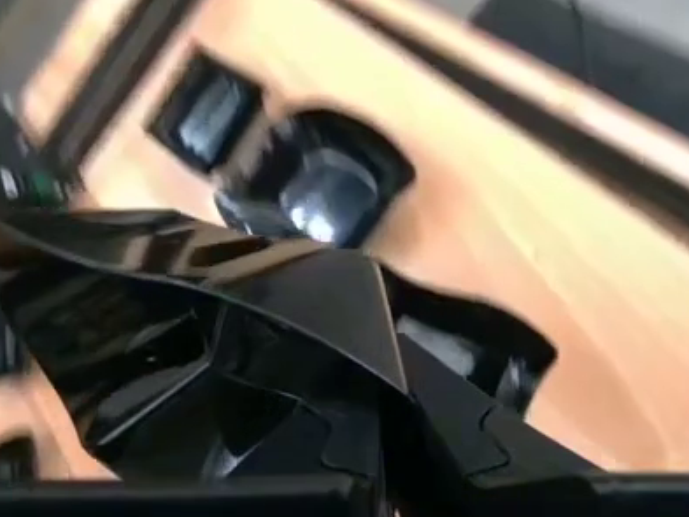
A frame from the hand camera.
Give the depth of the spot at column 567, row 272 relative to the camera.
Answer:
23.9 centimeters.
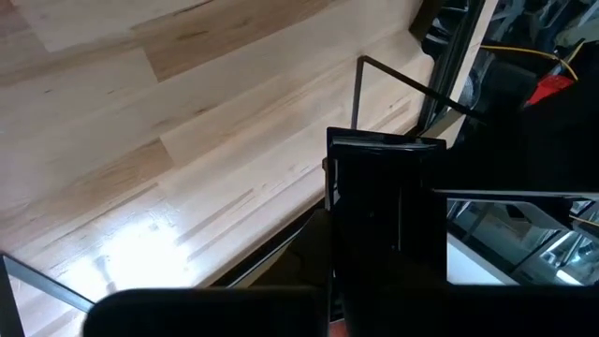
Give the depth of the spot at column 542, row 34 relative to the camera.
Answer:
237.1 centimeters.
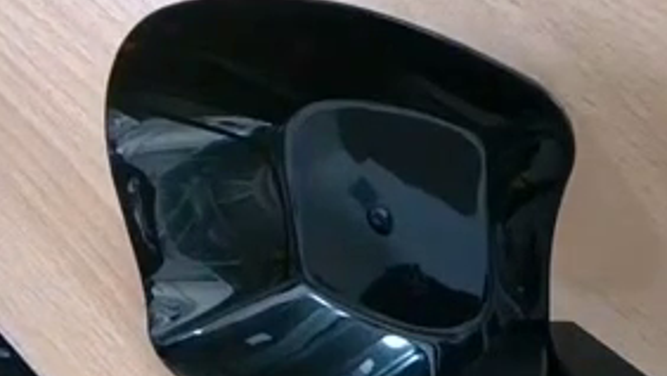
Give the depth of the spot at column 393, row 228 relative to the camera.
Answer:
12.4 centimeters.
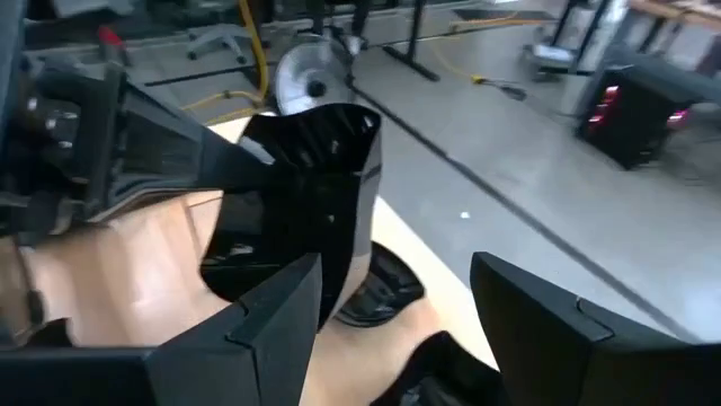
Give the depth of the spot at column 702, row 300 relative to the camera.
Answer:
162.7 centimeters.
